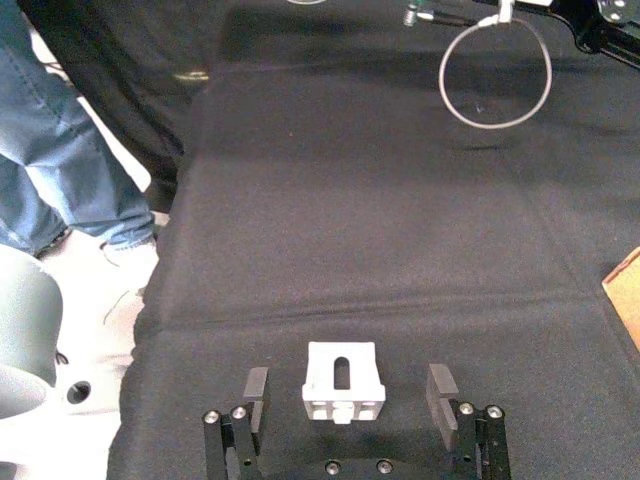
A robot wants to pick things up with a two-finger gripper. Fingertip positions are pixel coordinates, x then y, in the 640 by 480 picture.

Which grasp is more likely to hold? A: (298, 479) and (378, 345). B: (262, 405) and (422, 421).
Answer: B

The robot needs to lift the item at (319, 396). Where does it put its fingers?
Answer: [[267, 397], [418, 416]]

